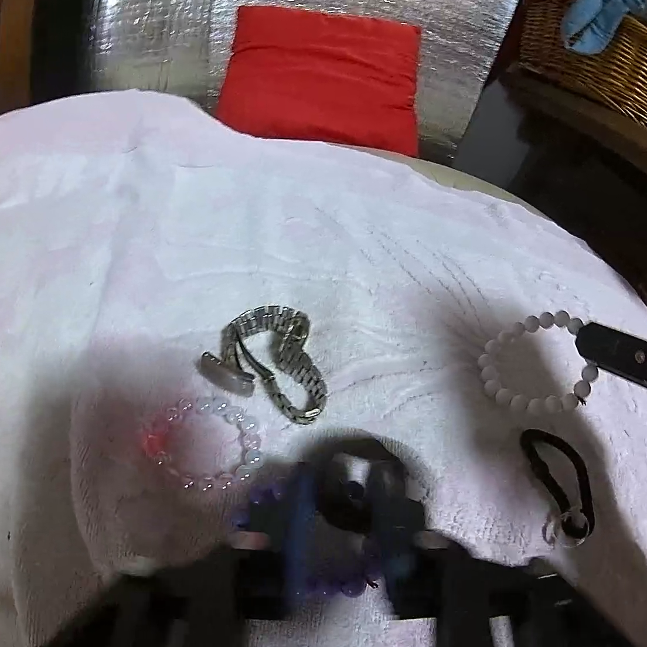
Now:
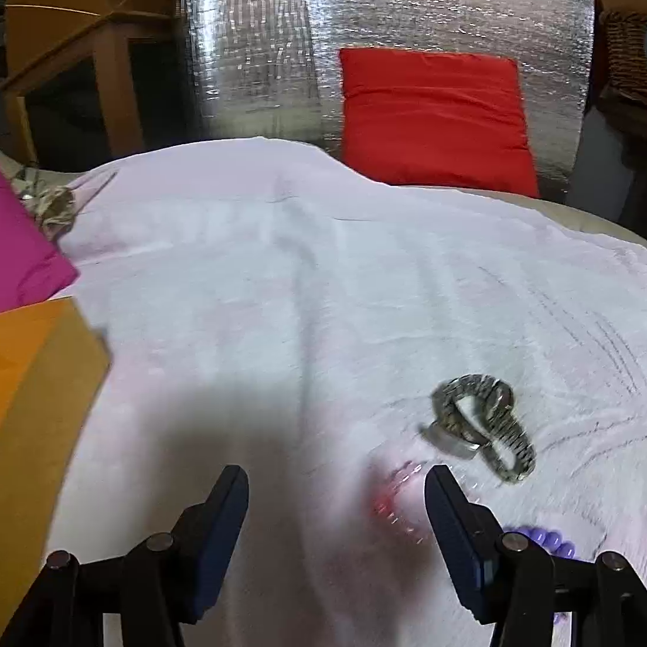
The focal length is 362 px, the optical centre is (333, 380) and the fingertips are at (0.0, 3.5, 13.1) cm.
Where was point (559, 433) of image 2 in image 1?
[369, 371]
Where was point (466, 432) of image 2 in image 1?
[244, 364]
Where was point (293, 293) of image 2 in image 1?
[113, 235]
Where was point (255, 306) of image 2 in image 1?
[75, 251]
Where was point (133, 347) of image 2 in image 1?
out of view
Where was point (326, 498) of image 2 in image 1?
[92, 437]
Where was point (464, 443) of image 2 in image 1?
[244, 378]
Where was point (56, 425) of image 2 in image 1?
out of view
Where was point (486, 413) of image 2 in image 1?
[279, 346]
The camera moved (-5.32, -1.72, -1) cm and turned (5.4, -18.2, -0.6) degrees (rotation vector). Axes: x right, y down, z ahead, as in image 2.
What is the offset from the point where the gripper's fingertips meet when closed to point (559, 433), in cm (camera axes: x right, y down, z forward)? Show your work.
Same point in image 1: (369, 371)
Lens distortion: too large to triangulate
Depth ≈ 17.1 cm
Right of the camera ≈ 12.5 cm
Down from the camera ≈ 3.0 cm
Offset = (right, down, depth) - fingertips = (12.5, 3.0, 17.1) - (0.0, 3.5, 13.1) = (12.5, -0.5, 4.0) cm
Between the fingers? no
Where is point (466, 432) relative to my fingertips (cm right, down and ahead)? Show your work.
Same point in image 1: (244, 364)
Lens distortion: too large to triangulate
Depth ≈ 16.8 cm
Right of the camera ≈ 6.5 cm
Down from the camera ≈ 2.5 cm
Offset = (right, down, depth) - fingertips = (6.5, 2.5, 16.8) - (0.0, 3.5, 13.1) = (6.5, -1.0, 3.7) cm
Between the fingers? no
